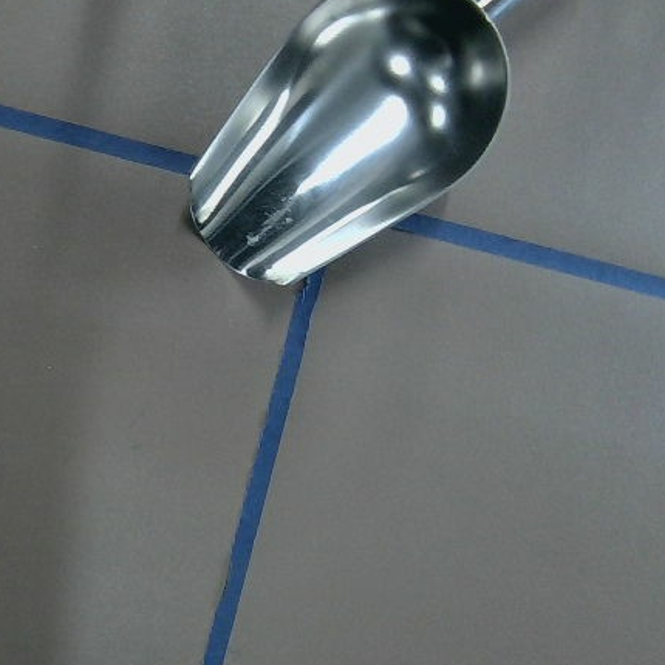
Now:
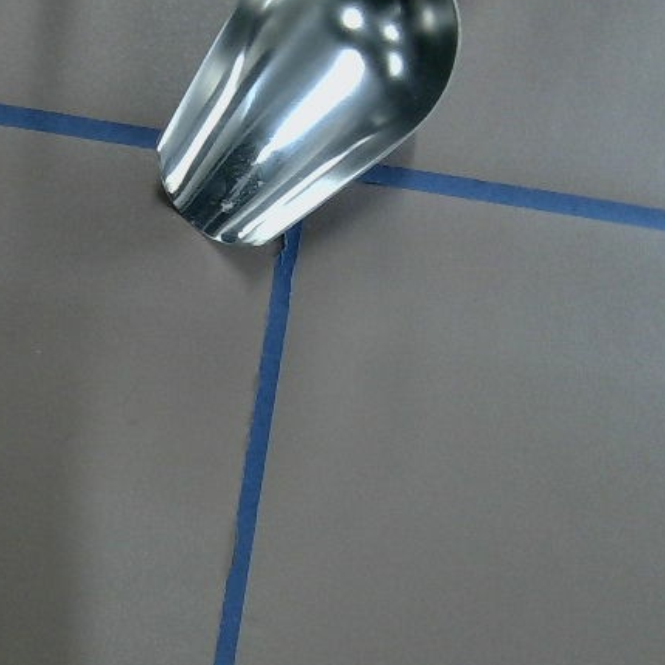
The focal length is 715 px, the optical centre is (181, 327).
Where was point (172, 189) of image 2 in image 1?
[202, 217]
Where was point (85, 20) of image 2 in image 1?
[129, 37]
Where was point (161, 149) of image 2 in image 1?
[195, 176]
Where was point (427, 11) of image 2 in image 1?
[477, 66]
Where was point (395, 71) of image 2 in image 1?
[437, 123]
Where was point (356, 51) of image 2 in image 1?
[401, 99]
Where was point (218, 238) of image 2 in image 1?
[243, 272]
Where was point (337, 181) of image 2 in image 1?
[370, 227]
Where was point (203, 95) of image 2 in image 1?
[243, 126]
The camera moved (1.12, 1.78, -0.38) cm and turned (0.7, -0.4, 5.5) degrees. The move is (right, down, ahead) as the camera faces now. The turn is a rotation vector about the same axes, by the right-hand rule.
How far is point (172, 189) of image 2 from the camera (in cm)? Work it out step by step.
Match in image 1: (202, 217)
Lens distortion: small
With the camera's turn undone = (202, 217) rotated by (-0.7, 0.4, -5.5) degrees = (197, 224)
Parallax in y = 224 - 189 = 35 px
Pixels from centre = 224 - 327 = -103 px
Depth = (focal length × move down - pixels from centre × move ahead) / parallax = (715 × 1.78 - (-103) × (-0.38)) / 35 = (1272.7 - 39.14) / 35 = 1233.56 / 35 = 35.2 cm
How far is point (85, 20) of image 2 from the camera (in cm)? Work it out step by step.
Match in image 1: (129, 37)
Lens distortion: small
With the camera's turn undone = (129, 37) rotated by (-0.7, 0.4, -5.5) degrees = (107, 53)
Parallax in y = 53 - 20 = 33 px
Pixels from centre = 53 - 327 = -274 px
Depth = (focal length × move down - pixels from centre × move ahead) / parallax = (715 × 1.78 - (-274) × (-0.38)) / 33 = (1272.7 - 104.12) / 33 = 1168.58 / 33 = 35.4 cm
